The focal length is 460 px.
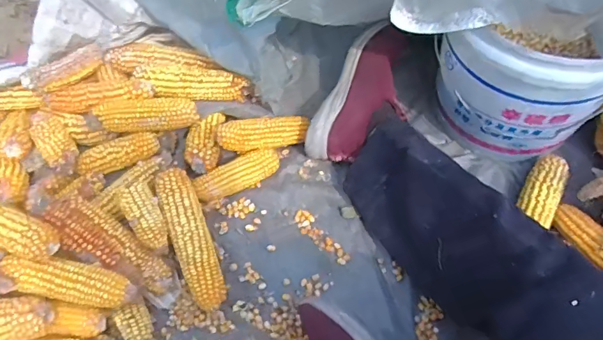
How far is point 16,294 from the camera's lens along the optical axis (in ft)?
1.754

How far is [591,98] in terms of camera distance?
56.4 cm

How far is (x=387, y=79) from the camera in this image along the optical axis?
2.345 feet

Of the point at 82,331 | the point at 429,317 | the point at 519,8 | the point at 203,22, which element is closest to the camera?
the point at 519,8

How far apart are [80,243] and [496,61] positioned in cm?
55.2

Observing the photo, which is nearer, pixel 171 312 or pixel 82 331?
pixel 82 331

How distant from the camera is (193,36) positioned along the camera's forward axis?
69.1cm

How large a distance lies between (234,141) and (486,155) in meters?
0.392

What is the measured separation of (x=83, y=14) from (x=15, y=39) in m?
0.209

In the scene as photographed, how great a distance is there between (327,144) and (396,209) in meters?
0.154

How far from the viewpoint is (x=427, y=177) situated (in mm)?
585

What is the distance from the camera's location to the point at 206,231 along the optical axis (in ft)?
2.092

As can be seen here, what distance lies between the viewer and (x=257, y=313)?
2.027 ft

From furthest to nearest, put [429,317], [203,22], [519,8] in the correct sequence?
[203,22] > [429,317] > [519,8]

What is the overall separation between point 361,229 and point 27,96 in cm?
56.8

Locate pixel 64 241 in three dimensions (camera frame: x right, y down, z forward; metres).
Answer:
(-0.289, 0.087, 0.567)

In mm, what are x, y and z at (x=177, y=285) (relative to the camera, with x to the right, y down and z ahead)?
(-172, 159, 641)

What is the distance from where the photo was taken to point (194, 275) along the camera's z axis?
610mm

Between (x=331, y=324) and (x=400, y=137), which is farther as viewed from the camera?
(x=400, y=137)

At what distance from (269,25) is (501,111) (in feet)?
1.097

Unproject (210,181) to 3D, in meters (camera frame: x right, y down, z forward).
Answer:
(-0.135, 0.017, 0.690)

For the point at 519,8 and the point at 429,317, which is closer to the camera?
the point at 519,8

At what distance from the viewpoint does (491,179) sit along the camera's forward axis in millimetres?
695
